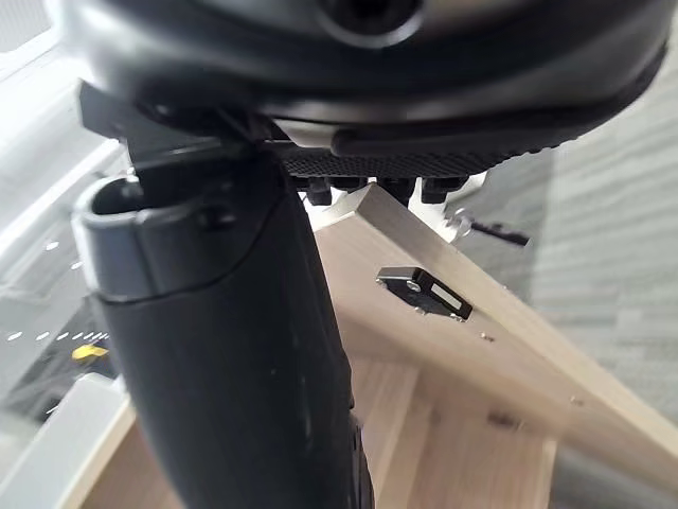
- From the camera, how far is the spot at pixel (655, 162)? Tell me briefly.
- 93.4 cm, roughly.
- From the camera, how far is the spot at pixel (153, 112)? Tell me briefly.
- 5.0 cm, roughly.
- From the camera, how far is the spot at pixel (356, 435)? Tell me briefly.
- 8.6 cm, roughly.
- From the camera, how far is the spot at pixel (417, 314)? Tell me briefly.
- 16.3 cm, roughly.
- From the camera, how far is the spot at pixel (601, 207)? Tell me briefly.
- 99.8 cm, roughly.
